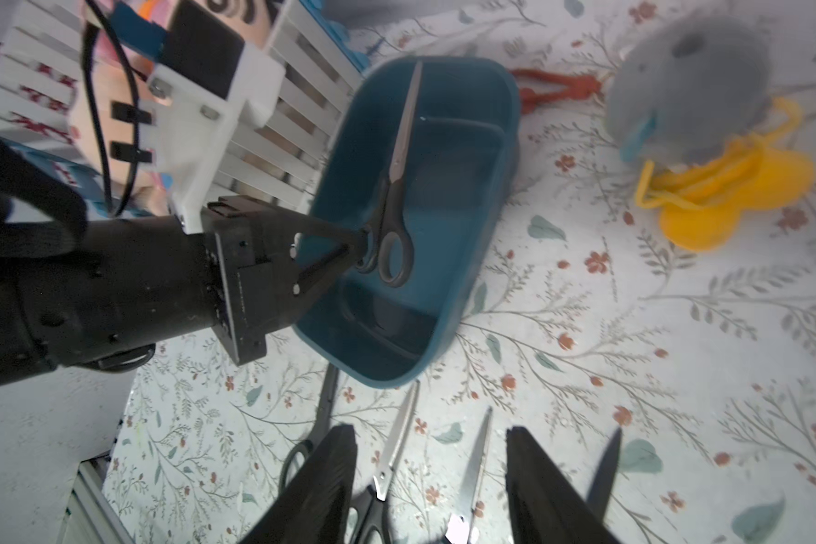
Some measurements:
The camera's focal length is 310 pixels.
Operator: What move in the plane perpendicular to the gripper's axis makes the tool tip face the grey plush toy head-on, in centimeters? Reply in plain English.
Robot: In the wrist camera view, aligning the jaws with the grey plush toy takes a move of 13.8 centimeters to the right and 9.2 centimeters up.
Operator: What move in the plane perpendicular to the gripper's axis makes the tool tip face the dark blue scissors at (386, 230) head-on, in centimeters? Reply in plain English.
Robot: In the wrist camera view, aligning the jaws with the dark blue scissors at (386, 230) takes a move of 3.1 centimeters to the left and 1.2 centimeters up.
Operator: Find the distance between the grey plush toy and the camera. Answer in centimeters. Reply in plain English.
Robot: The range from the camera to the grey plush toy is 16.6 centimeters.
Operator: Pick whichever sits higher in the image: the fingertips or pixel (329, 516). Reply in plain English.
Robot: The fingertips are higher in the image.
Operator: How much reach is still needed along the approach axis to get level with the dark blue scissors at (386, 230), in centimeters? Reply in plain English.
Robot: The gripper's remaining advance to be level with the dark blue scissors at (386, 230) is 14.9 centimeters.
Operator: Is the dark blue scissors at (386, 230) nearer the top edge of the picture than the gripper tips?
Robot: Yes.
